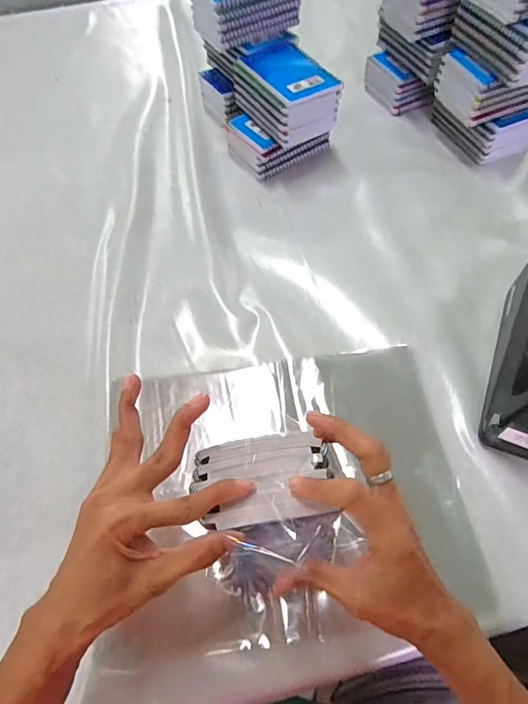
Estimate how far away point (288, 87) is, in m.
0.590
